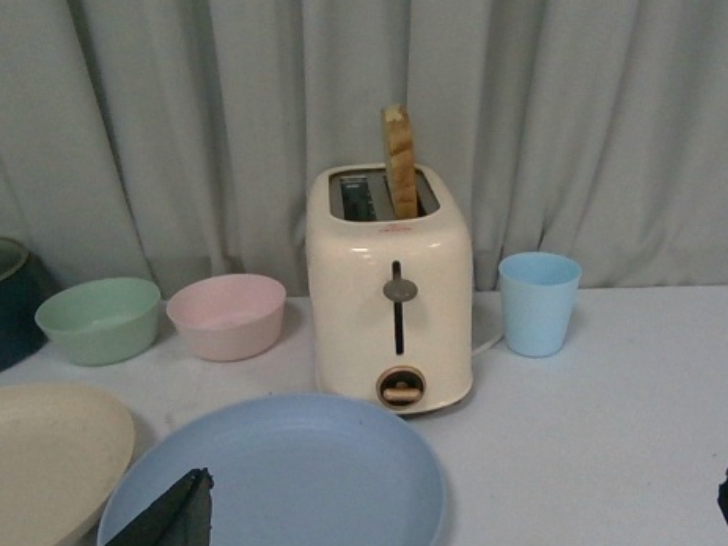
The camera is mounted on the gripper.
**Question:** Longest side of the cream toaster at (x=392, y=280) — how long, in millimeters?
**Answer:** Best guess, 176 millimeters.

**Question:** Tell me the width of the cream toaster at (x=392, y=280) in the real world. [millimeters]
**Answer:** About 125 millimeters.

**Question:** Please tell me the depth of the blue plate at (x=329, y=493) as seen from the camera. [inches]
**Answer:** 17.9 inches from the camera.

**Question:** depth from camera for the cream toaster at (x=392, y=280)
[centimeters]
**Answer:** Close to 45.1 centimeters.

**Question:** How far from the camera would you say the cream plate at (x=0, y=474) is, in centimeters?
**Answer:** It's about 47.9 centimeters away.

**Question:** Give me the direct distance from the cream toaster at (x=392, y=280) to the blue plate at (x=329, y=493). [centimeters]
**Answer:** Close to 16.0 centimeters.

